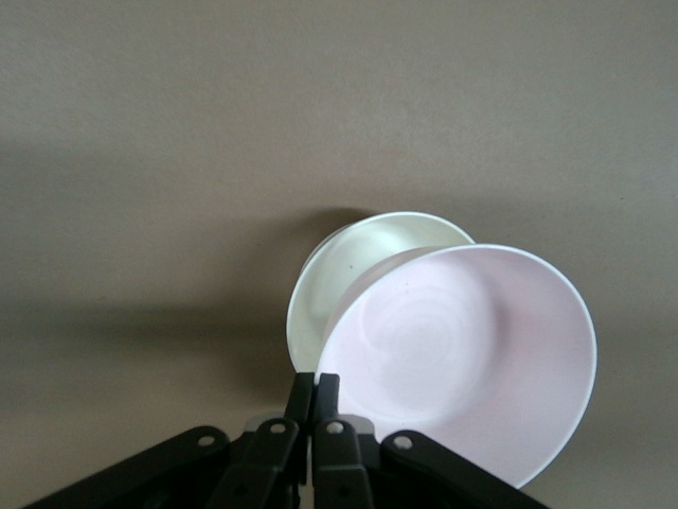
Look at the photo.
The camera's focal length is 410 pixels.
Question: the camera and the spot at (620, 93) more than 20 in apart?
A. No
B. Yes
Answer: A

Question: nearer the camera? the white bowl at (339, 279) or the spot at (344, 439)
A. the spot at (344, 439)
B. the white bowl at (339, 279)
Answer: A

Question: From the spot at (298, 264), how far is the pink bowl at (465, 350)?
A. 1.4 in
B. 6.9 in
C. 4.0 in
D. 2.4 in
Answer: C

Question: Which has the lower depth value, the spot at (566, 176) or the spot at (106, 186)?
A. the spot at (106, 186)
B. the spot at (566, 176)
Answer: A

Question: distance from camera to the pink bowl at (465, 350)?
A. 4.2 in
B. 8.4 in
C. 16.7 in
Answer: B

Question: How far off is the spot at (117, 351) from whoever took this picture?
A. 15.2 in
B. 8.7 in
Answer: B

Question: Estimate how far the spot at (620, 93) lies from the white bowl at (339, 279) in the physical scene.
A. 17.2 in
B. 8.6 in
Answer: B

